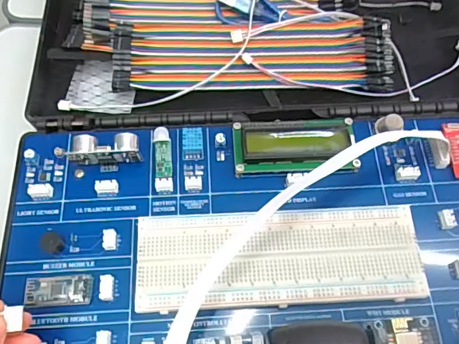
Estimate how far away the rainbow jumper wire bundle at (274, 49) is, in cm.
34.3
